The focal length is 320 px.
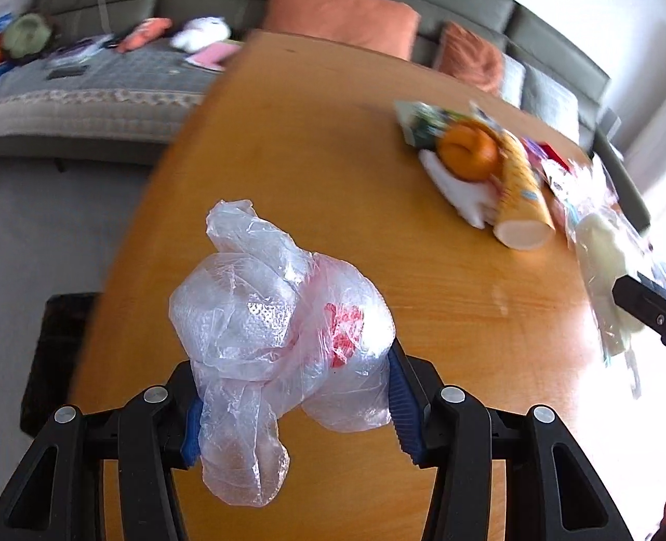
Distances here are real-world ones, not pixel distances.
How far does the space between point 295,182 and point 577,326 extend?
29.0cm

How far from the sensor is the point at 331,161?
0.842 ft

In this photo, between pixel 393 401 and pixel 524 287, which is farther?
pixel 524 287

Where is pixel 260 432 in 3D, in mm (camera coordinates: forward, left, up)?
(77, 19, -44)

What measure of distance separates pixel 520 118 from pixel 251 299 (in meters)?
0.634

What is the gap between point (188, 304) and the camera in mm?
80

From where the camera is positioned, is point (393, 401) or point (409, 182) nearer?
point (393, 401)

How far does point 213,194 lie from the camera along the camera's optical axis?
0.207 meters

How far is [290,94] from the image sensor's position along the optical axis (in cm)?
30.4

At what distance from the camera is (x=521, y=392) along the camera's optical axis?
0.187 m

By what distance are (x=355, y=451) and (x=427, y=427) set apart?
92 mm

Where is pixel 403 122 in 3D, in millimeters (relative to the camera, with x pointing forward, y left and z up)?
(307, -77, 154)

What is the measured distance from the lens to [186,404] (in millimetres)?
73

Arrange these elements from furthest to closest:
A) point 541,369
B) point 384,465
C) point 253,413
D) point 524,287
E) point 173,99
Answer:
point 173,99 > point 524,287 > point 541,369 > point 384,465 > point 253,413

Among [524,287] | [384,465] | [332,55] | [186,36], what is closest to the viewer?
[384,465]

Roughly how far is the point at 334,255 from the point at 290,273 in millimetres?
116

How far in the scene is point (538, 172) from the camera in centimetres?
31.2

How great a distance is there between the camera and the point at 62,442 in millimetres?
47

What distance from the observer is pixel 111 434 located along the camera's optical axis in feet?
0.196

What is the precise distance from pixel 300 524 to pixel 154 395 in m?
0.106

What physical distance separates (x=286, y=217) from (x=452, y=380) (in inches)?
5.91

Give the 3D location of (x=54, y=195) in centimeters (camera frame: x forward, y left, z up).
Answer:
(88.4, 108.9, 29.3)

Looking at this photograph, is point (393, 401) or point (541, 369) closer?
point (393, 401)
